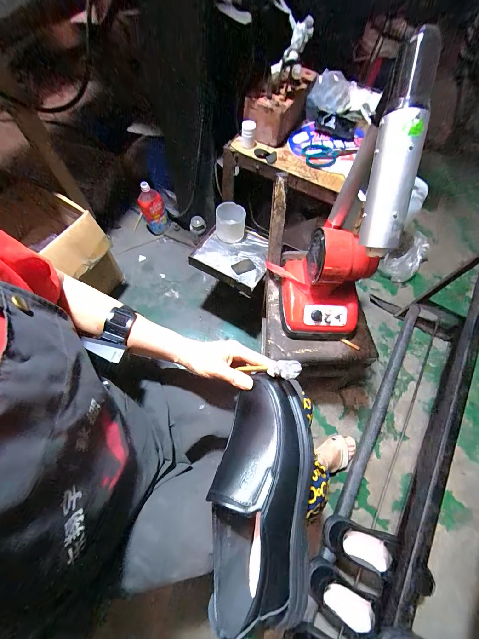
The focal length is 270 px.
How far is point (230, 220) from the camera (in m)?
0.778
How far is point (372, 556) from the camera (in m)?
0.623
